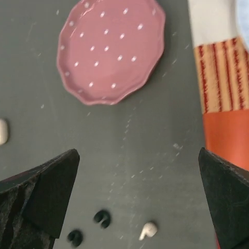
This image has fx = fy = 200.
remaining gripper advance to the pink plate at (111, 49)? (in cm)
22.4 centimetres ahead.
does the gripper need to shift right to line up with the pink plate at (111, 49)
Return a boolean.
false
